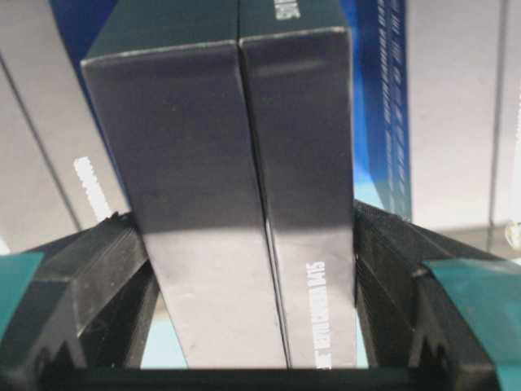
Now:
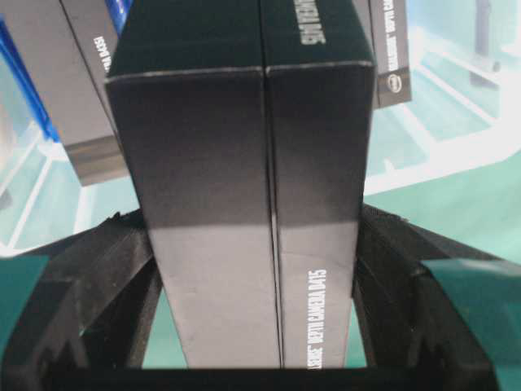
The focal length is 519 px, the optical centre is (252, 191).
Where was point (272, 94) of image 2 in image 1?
moved
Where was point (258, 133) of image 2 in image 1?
moved
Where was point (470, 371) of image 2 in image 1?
on the gripper
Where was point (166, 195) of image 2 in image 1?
moved
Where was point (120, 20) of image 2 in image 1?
hidden
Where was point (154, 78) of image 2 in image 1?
moved
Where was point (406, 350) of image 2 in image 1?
on the gripper
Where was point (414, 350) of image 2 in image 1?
on the gripper
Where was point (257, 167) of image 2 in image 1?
moved
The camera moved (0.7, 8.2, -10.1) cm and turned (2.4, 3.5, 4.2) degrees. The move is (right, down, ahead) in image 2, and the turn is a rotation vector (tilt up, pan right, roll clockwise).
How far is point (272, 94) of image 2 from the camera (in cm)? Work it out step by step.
Match in image 1: it moved, so can't triangulate
Depth ≈ 10.2 cm
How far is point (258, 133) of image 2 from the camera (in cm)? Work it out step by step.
Match in image 1: it moved, so can't triangulate
Depth ≈ 10.8 cm
